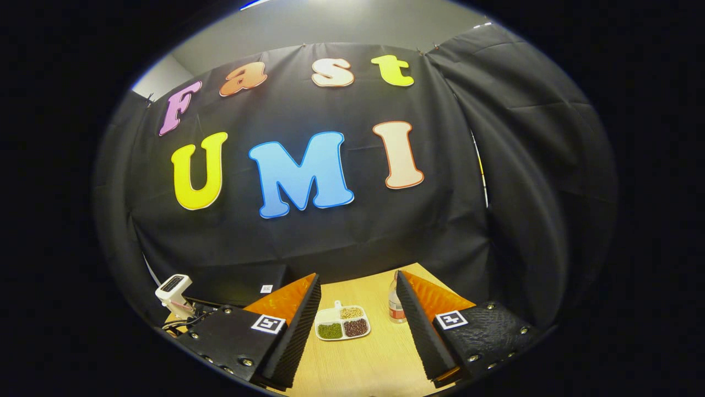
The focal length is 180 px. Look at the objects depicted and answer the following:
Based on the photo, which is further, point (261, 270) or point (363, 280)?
point (363, 280)

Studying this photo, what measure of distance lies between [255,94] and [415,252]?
1.00 meters

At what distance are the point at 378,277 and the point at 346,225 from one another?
10.93 inches

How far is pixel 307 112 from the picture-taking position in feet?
1.78

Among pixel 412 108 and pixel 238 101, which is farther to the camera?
pixel 412 108

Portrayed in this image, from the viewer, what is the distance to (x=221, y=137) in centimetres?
47.2

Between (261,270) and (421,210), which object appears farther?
(421,210)

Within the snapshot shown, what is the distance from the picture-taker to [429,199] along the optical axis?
0.67 metres

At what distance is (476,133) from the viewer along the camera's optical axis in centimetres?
60.5

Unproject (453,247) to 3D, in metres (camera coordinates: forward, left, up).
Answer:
(0.699, -0.460, -0.234)

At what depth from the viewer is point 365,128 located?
593mm

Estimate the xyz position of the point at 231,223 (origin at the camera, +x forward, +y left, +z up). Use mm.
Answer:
(531, 450, -85)

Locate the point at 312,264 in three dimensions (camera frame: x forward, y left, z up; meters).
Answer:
(0.614, 0.158, -0.266)

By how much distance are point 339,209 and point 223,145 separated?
51.8 cm

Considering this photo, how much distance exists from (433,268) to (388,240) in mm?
294

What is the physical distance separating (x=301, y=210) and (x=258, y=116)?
1.422 feet

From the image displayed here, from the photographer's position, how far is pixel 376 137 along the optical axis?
1.984 ft

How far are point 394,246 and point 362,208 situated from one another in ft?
0.75

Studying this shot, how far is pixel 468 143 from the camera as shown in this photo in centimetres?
64.0

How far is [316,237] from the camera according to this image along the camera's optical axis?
608 mm

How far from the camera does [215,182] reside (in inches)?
19.22
